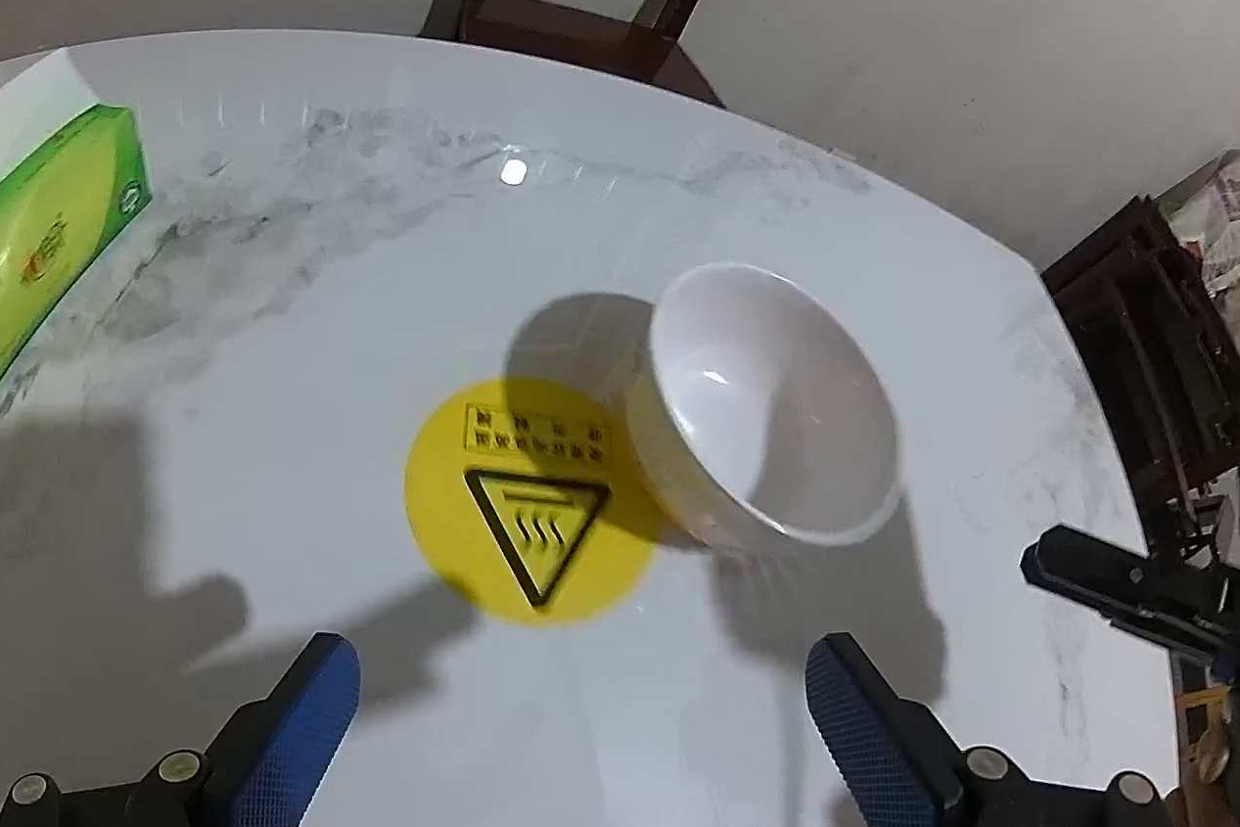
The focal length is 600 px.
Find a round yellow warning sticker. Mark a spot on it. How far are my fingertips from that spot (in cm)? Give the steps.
Where the fingertips would meet: at (582, 630), depth ≈ 13.1 cm
Round yellow warning sticker: at (533, 501), depth ≈ 22.3 cm
Ahead = object depth − fingertip depth = 22.3 − 13.1 = 9.2 cm
Right of the fingertips ≈ -1.8 cm
Down from the fingertips ≈ -2.4 cm
Straight-line distance = √(ahead² + right² + down²) = √(9.2² + (-1.8)² + (-2.4)²) = 9.7 cm
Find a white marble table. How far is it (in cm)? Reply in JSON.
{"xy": [196, 416], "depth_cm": 18.7}
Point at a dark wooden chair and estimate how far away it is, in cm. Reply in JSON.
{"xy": [567, 25], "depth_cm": 69.4}
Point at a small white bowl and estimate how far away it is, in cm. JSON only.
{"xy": [768, 436], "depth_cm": 27.3}
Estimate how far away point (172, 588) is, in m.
0.163
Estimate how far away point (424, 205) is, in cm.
26.1
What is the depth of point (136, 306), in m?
0.191
